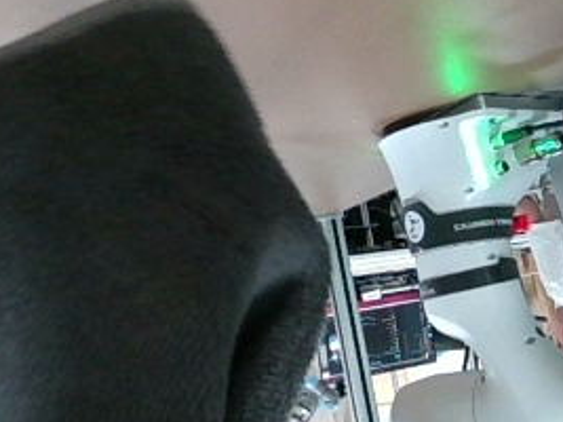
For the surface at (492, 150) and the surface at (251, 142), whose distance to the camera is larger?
the surface at (492, 150)
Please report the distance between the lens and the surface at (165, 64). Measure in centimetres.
19.9 cm
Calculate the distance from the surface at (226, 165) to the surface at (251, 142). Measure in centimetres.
1.1 cm
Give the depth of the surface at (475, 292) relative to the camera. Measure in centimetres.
88.0 cm
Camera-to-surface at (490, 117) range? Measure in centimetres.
88.2 cm
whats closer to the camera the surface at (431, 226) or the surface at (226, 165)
the surface at (226, 165)
